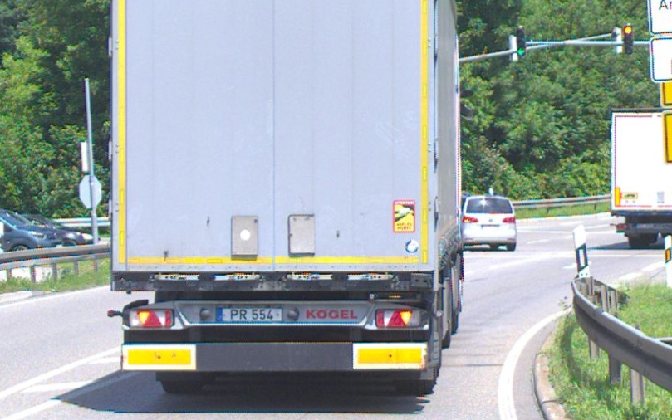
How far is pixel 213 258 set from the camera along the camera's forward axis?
21.6m

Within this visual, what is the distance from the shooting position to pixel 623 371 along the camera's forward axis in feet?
77.9

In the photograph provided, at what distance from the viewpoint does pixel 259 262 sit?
2169 centimetres

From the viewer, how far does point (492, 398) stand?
24042mm

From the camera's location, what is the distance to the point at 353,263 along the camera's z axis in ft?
71.0

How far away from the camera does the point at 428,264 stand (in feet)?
71.0

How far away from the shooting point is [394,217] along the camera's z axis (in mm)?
21606

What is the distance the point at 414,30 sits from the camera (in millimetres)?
21588

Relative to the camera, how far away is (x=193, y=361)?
21.8m
